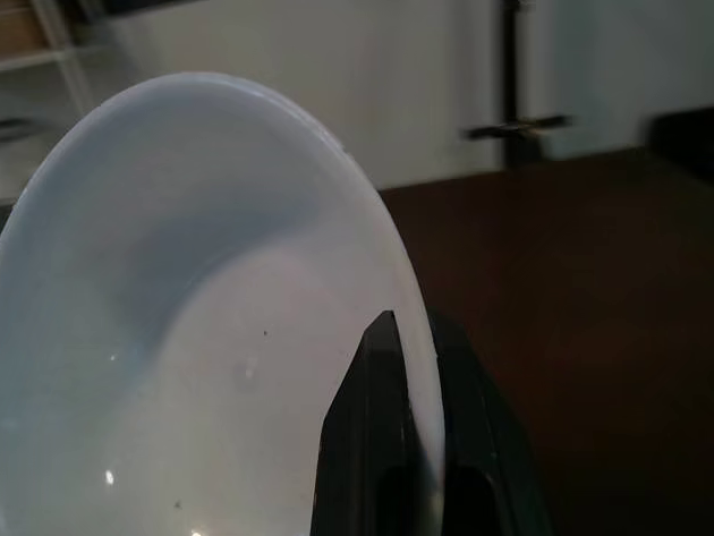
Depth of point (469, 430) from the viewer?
Looks like 6.7 centimeters.
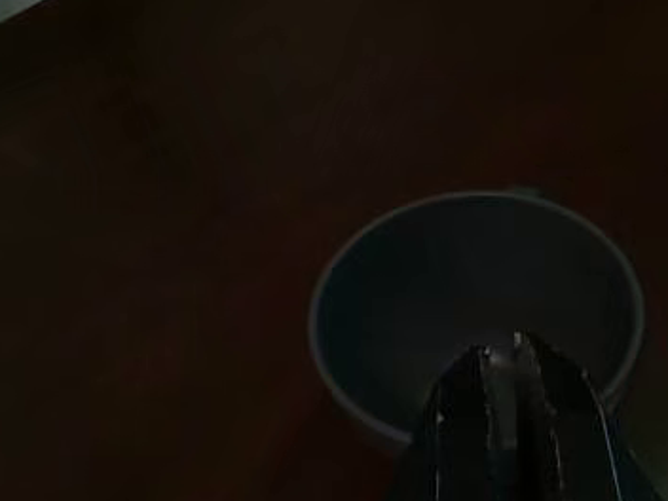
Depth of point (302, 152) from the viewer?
Looks like 37.3 centimeters.
